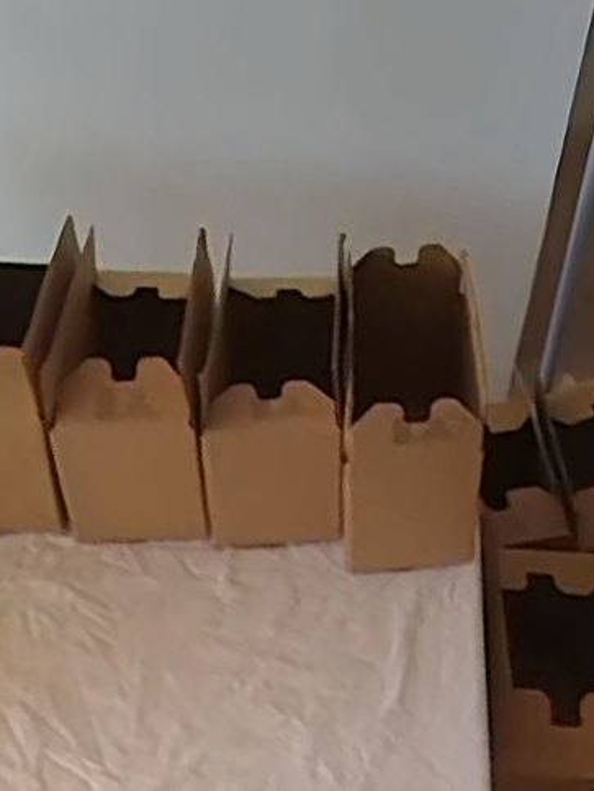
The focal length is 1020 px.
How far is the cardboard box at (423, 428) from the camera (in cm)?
84.7
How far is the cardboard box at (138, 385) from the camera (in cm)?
86.4
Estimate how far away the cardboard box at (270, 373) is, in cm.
87.5
